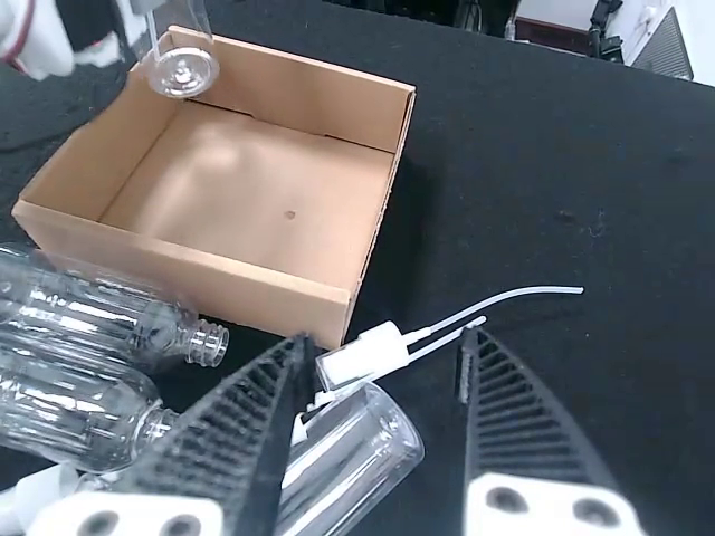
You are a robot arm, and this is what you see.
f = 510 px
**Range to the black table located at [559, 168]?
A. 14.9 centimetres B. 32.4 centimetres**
B

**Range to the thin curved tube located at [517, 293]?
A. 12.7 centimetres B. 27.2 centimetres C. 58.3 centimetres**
B

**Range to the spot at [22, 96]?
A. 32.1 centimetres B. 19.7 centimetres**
A

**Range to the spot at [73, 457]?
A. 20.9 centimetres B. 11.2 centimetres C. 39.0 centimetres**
A

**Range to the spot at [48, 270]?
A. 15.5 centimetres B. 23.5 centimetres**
B

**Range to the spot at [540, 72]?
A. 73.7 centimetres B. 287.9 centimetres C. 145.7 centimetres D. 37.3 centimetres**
D

